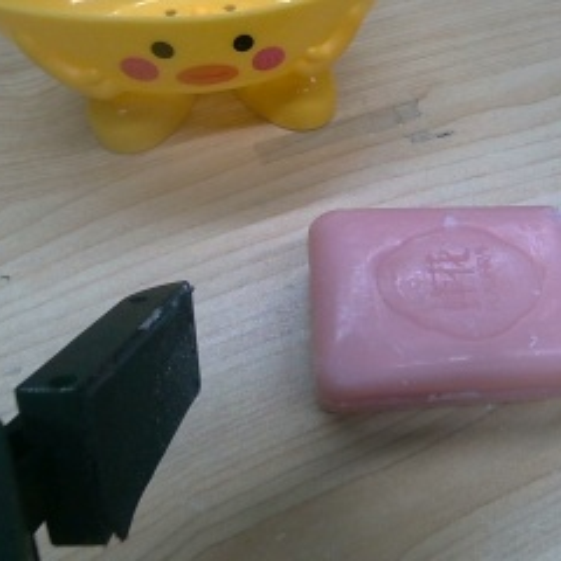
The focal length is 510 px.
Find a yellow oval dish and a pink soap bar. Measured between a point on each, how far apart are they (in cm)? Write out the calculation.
Yellow oval dish: at (146, 52), depth ≈ 13.2 cm
Pink soap bar: at (459, 314), depth ≈ 12.7 cm
Offset across the image ≈ 10.6 cm
Depth offset = 13.2 - 12.7 = 0.5 cm
Straight-line distance = sqrt(offset across the image^2 + depth offset^2) = sqrt(10.6^2 + 0.5^2) = 10.6 cm
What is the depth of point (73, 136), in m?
0.178
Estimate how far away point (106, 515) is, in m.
0.065
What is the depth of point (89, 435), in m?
0.063
